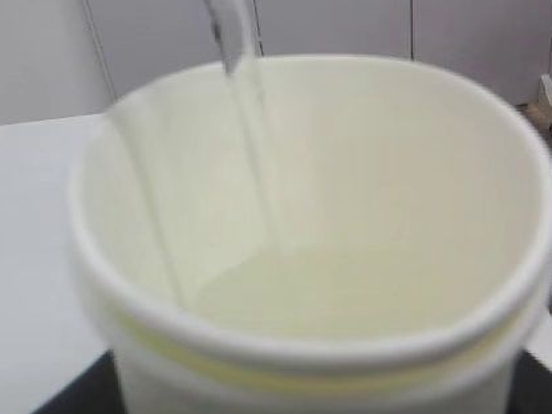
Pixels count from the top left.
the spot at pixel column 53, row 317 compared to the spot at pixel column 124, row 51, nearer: The spot at pixel column 53, row 317.
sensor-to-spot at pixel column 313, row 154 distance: 11.7 centimeters.
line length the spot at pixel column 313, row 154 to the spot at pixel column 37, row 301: 29.5 centimeters.
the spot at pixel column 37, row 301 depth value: 37.1 centimeters.
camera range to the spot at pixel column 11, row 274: 39.5 centimeters.
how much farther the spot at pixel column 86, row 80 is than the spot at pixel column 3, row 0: 36.7 centimeters.
